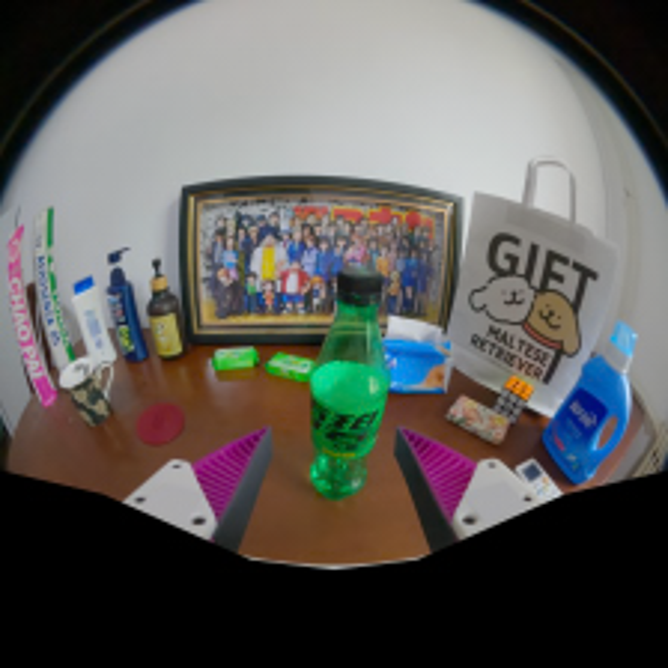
How far is the dark bottle at (162,308) from where the picture was taken?
[A] 0.422 meters
[B] 0.754 meters
A

I'm about to grab the green bottle at (350,377). How wide is it?
[A] 0.111 meters
[B] 0.057 meters
B

Tell me how far it is between the green bottle at (350,377) and the dark bottle at (162,308).
[A] 0.428 meters
[B] 0.294 meters
A

